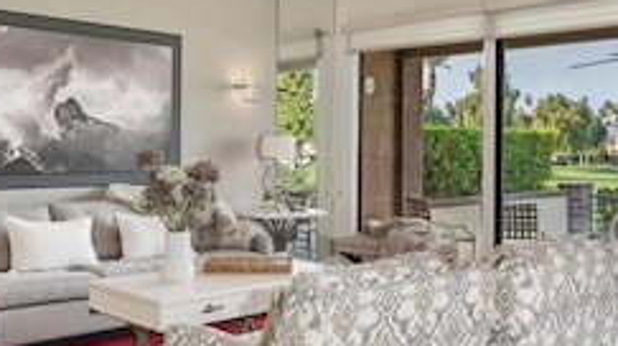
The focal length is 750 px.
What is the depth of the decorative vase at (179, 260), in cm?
385.4
